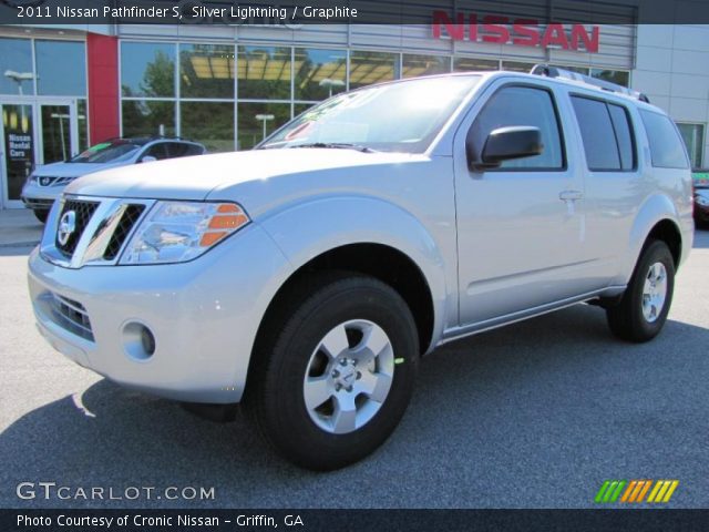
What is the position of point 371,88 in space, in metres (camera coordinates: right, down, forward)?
(0.11, -1.11, 3.86)

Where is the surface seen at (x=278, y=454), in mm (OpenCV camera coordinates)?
(-309, 768, 2514)

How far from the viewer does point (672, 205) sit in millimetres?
4777

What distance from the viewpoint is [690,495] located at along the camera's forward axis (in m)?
2.53

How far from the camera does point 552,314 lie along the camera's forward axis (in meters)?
5.72

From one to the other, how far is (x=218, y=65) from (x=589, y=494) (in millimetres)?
15419

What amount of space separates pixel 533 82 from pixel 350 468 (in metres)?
2.46

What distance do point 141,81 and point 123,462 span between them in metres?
14.7

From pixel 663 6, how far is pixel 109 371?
74.9 ft

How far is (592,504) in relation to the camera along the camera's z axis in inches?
97.1

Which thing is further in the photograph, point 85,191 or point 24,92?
point 24,92

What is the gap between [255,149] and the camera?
3729mm

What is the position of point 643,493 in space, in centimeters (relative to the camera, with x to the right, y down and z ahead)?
(119, 94, 254)

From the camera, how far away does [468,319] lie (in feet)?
10.6

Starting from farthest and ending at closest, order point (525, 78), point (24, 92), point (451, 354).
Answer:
point (24, 92) > point (451, 354) > point (525, 78)

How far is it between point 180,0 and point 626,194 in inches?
561

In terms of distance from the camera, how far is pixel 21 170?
15242mm

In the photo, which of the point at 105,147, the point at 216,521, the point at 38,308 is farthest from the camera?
the point at 105,147

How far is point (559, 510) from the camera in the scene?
7.97 ft

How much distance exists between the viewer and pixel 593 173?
3.91 m

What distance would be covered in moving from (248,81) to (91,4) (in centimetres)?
405

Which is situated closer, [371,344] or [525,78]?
[371,344]

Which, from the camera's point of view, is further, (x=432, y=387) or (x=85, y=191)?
(x=432, y=387)
